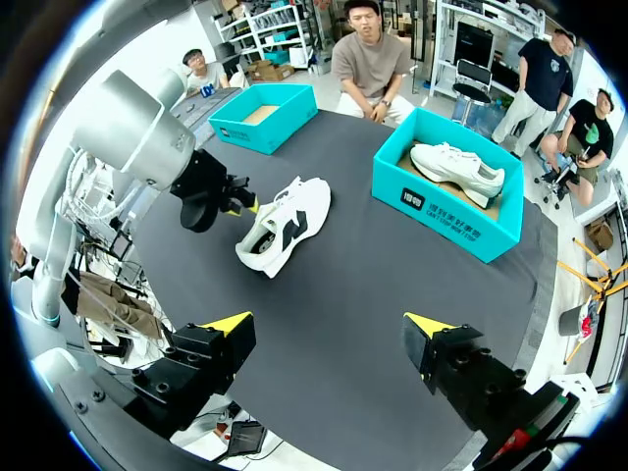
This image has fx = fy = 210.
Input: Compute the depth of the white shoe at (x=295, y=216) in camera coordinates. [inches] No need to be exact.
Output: The camera is 18 in from the white shoe at (x=295, y=216).
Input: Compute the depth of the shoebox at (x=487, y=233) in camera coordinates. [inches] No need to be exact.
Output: The camera is 14 in from the shoebox at (x=487, y=233).
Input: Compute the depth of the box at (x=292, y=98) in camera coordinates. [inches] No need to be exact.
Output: The camera is 23 in from the box at (x=292, y=98).
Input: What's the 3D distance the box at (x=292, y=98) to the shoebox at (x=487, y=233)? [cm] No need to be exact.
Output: It's about 71 cm.
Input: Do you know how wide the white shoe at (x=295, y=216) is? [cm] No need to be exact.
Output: About 12 cm, judging by the image.
